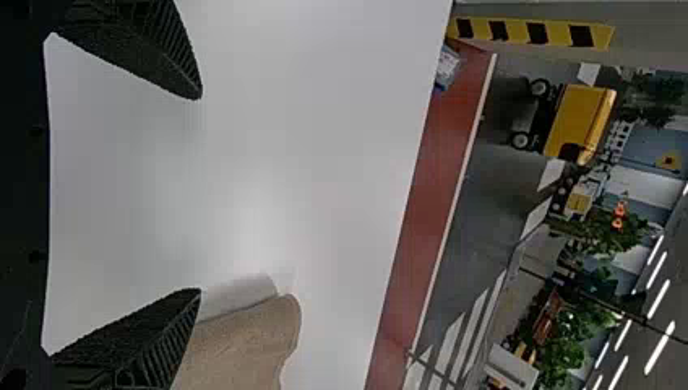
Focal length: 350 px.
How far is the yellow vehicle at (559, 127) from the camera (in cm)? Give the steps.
Actual size ≈ 68.9 cm
Edges: (552, 156), (570, 85)
Size in the image = √((570 - 552)² + (156 - 85)²) = 73 px
Depth = focal length · actual size / size in the image = 350 · 68.9 / 73 = 330.3 cm
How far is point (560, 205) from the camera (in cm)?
750.0
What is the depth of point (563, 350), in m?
9.042
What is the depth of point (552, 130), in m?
3.462
